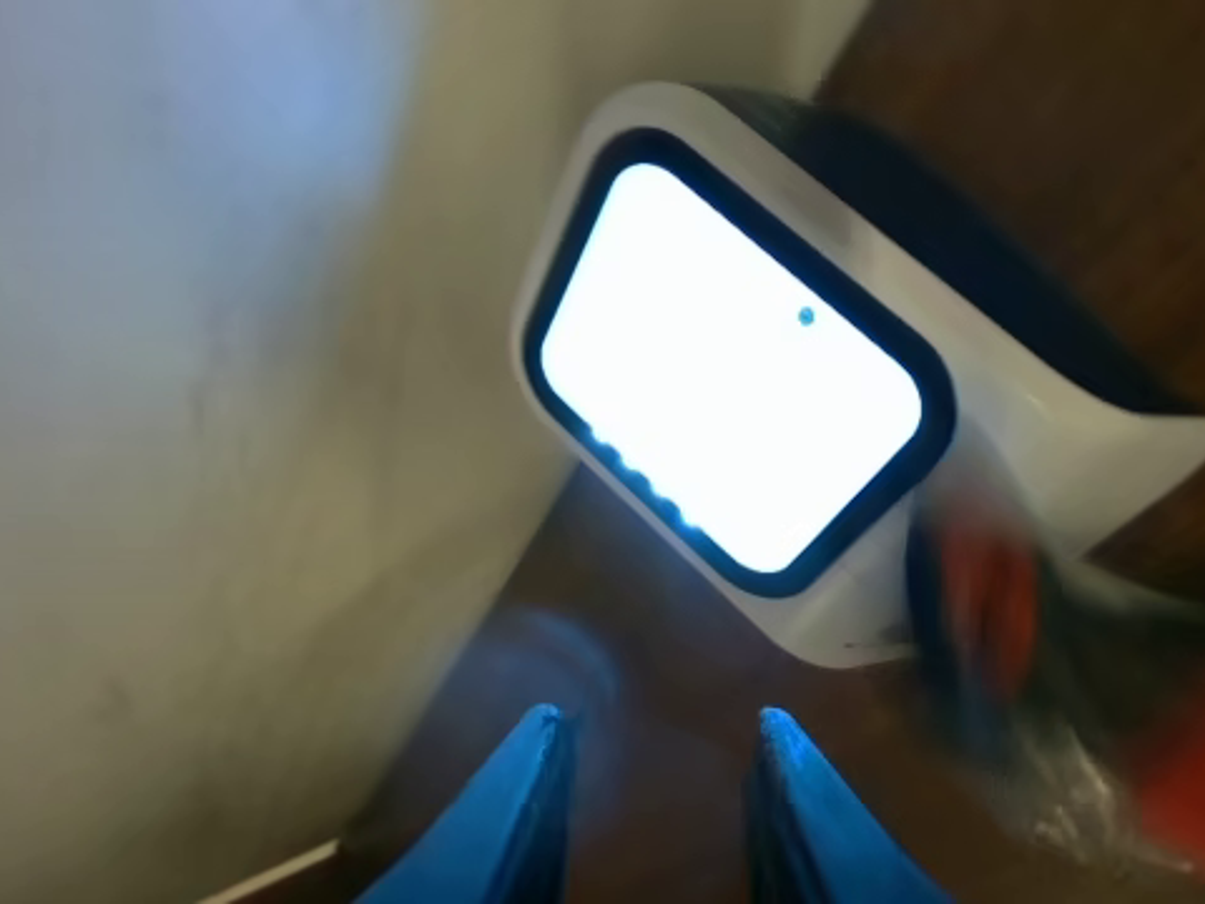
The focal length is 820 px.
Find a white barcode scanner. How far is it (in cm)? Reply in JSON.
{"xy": [797, 335], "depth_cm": 15.1}
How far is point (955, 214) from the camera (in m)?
0.189
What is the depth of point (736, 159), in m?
0.146
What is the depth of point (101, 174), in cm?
15.5
